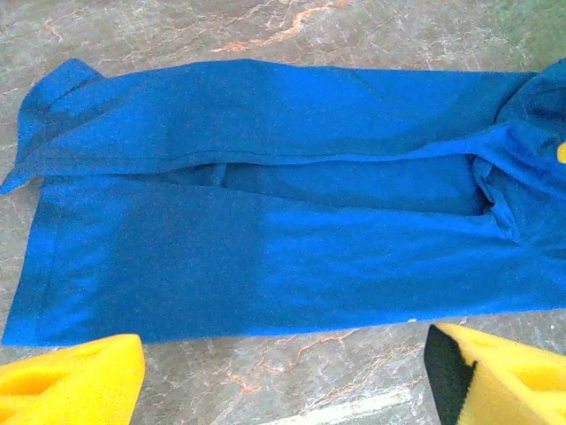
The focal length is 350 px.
Measured from the camera, point (469,265) is 33.6 cm away.
Measured point to point, point (258,35) and point (235,332) are 27.9 cm apart.
Point (258,35) is at a depth of 34.4 cm.
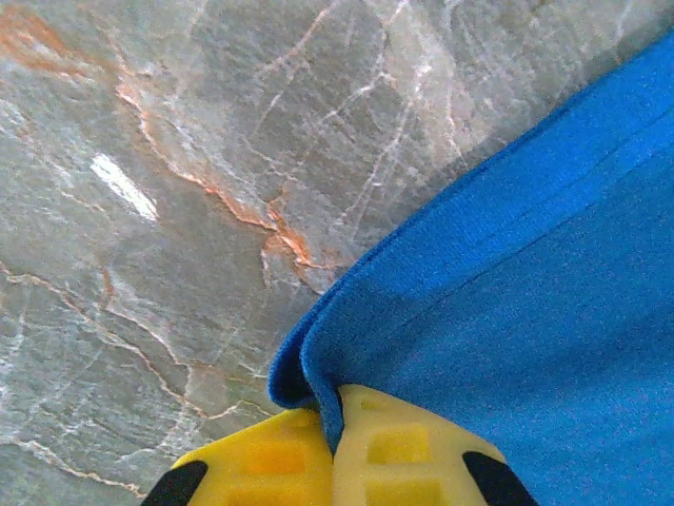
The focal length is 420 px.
Measured from the camera, point (139,232) is 7.3 cm away.
Measured point to point, point (338,375) and point (250,98) are 5.4 cm apart.
Point (425,127) is at a depth of 7.0 cm.
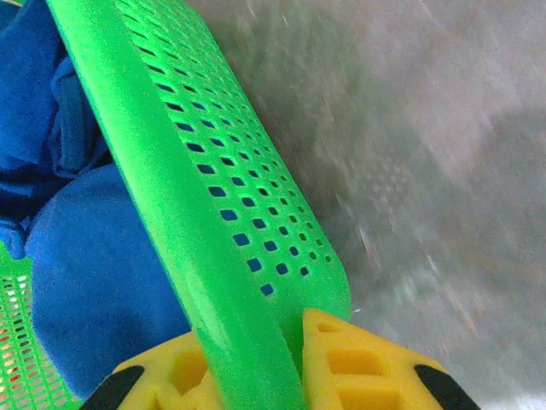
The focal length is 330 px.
Measured from the camera, point (344,72) is 14.8 cm away.
Measured point to point, point (267,143) and point (306,395) are 10.6 cm apart.
Point (267,143) is at a depth of 14.5 cm.
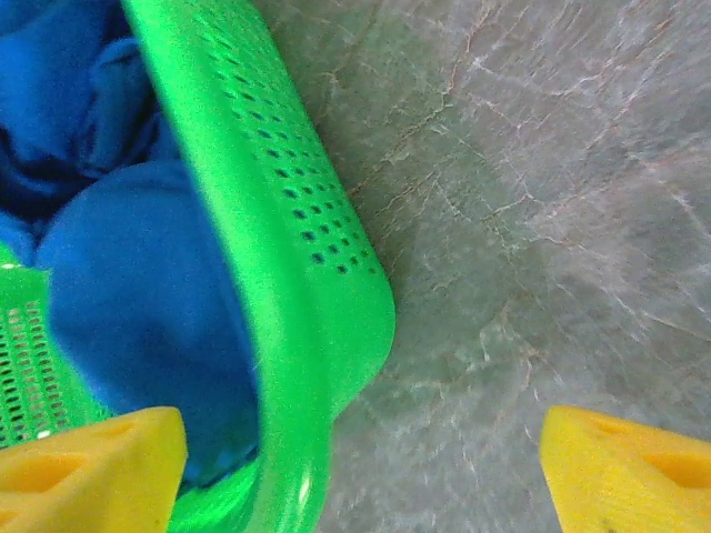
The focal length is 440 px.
Measured from the camera, point (479,98) is 15.2 cm away.
Measured point to point, point (489,319) and point (472,233) are 3.1 cm apart.
Point (212,314) is at a depth of 14.9 cm.
